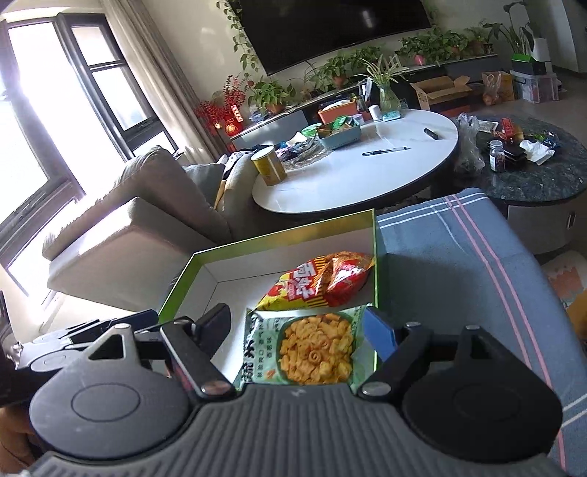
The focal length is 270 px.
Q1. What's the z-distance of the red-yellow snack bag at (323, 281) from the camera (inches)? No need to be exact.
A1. The camera is 11 inches from the red-yellow snack bag at (323, 281).

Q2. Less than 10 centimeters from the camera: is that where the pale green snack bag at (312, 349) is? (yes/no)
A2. no

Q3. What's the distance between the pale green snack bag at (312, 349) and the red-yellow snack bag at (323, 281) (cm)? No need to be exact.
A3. I get 7 centimeters.

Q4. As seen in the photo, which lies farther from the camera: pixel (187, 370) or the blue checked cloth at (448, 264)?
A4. The blue checked cloth at (448, 264) is the farther one.

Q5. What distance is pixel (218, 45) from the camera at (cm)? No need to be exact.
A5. Maybe 190 centimeters.

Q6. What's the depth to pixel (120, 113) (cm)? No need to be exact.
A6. Approximately 158 centimeters.

